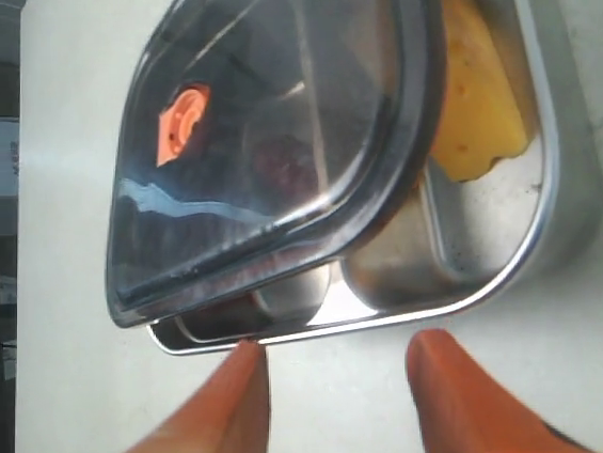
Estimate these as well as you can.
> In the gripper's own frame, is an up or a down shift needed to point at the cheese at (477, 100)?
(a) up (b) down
(a) up
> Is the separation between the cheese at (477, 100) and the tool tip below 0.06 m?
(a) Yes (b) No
(b) No
